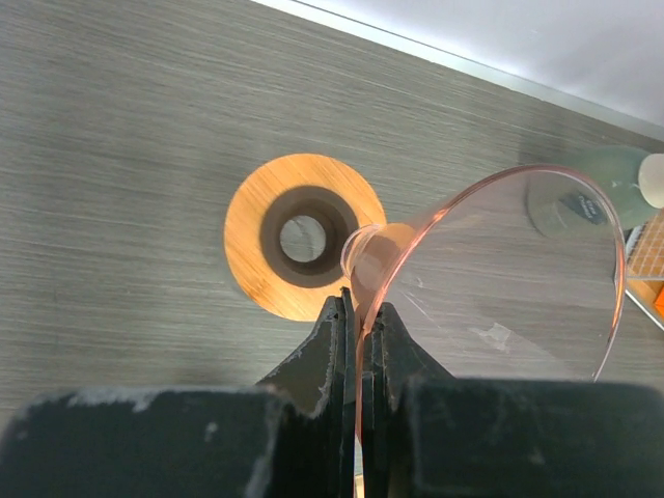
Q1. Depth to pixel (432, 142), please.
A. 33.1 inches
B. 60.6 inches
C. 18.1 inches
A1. C

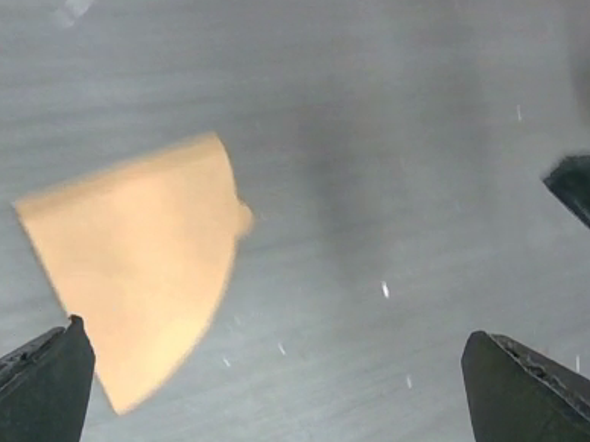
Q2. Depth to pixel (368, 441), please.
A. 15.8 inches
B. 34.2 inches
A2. A

